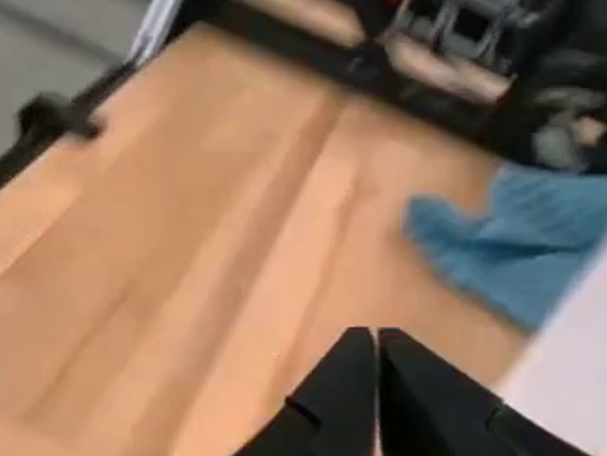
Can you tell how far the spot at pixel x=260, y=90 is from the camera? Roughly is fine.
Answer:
60 centimetres.
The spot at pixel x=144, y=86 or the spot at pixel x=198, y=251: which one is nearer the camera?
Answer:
The spot at pixel x=198, y=251.
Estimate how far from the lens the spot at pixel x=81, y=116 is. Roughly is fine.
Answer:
48 centimetres.
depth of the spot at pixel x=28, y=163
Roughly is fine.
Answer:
44 centimetres.
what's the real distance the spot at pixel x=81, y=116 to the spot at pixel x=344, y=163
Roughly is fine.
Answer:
23 centimetres.
